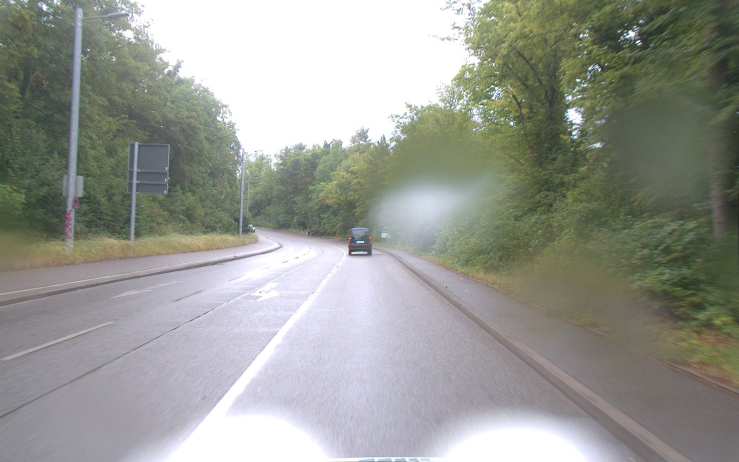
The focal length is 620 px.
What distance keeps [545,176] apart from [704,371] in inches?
617

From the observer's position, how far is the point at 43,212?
2265 cm

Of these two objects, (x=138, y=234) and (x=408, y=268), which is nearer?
(x=408, y=268)

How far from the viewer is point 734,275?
861 cm

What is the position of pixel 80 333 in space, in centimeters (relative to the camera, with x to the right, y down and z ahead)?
(-430, 148, 904)

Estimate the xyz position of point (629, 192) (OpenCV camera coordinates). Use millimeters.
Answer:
(6499, -839, 15913)

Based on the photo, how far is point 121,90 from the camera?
39172 mm

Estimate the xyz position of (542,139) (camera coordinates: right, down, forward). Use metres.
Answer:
(5.88, -2.94, 21.94)

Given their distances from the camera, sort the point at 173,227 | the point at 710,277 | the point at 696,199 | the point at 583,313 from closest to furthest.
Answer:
the point at 710,277 → the point at 583,313 → the point at 696,199 → the point at 173,227

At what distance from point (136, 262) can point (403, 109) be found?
45.2m

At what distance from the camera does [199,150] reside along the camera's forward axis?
5048 cm

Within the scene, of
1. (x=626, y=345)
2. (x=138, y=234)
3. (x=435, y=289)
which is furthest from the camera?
(x=138, y=234)

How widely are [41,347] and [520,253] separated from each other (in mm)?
14906

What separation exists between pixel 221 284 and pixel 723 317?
13.4 meters

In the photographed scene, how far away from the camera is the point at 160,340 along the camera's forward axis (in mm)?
8498

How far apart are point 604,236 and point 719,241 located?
515 centimetres

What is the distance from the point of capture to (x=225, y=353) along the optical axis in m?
7.73

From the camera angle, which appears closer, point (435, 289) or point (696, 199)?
point (696, 199)

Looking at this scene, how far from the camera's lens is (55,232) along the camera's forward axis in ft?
80.4

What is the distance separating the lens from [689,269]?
9.03 m

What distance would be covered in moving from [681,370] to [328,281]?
1408 centimetres

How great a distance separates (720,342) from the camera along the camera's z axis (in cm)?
757

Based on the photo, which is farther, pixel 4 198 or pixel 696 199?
pixel 4 198
